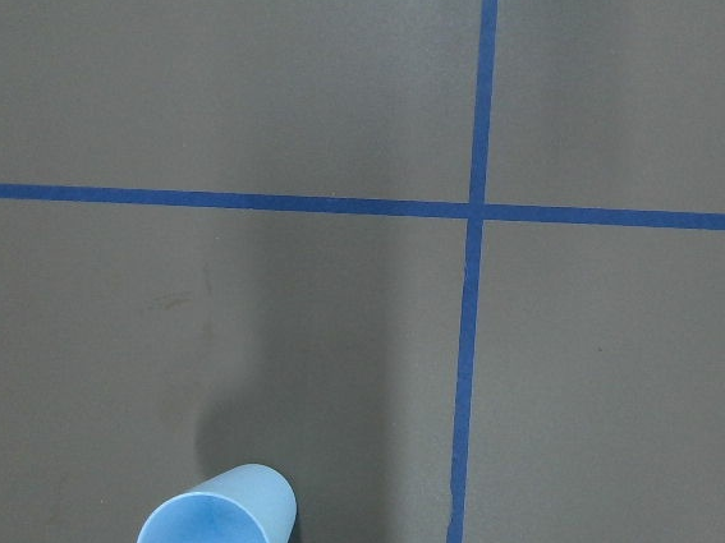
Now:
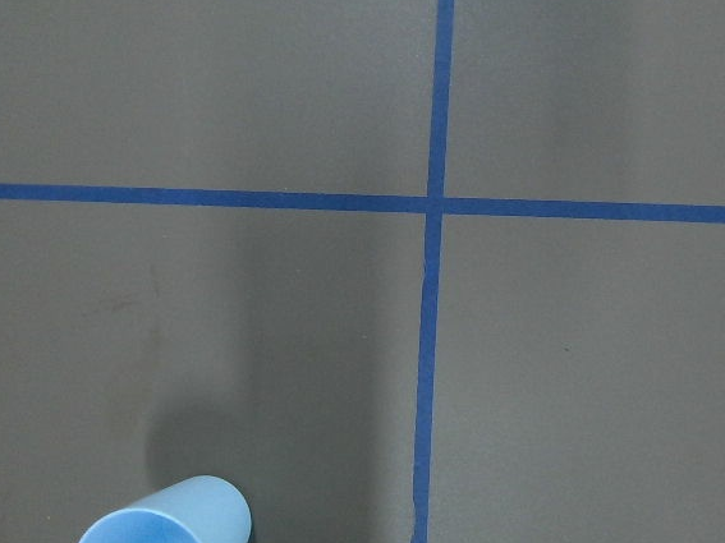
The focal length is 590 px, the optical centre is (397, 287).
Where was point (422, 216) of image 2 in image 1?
[464, 222]
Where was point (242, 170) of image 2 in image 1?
[291, 176]
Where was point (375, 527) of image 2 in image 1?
[414, 514]
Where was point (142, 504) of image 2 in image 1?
[202, 488]
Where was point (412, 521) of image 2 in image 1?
[449, 510]
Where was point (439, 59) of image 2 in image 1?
[481, 72]
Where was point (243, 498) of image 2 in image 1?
[289, 485]
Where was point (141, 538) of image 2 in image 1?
[197, 521]
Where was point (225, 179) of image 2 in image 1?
[275, 184]
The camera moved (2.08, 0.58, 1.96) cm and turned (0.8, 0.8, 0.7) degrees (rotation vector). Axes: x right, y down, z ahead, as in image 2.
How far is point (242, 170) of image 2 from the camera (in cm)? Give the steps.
In image 1: (291, 176)
Lens distortion: small
Without the rotation = (291, 176) rotated by (-0.8, -0.8, -0.7) degrees = (281, 186)
Shift in x = 281 - 242 = 39 px
Pixels from centre = 281 - 397 = -116 px
Depth = (focal length * move right - pixels from centre * move ahead) / shift = (590 * 2.08 - (-116) * 1.96) / 39 = (1227.2 - (-227.36)) / 39 = 1454.56 / 39 = 37.3 cm
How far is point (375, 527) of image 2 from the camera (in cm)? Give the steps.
In image 1: (414, 514)
Lens distortion: small
Without the rotation = (414, 514) rotated by (-0.8, -0.8, -0.7) degrees = (409, 523)
Shift in x = 409 - 375 = 34 px
Pixels from centre = 409 - 397 = 12 px
Depth = (focal length * move right - pixels from centre * move ahead) / shift = (590 * 2.08 - 12 * 1.96) / 34 = (1227.2 - 23.52) / 34 = 1203.68 / 34 = 35.4 cm
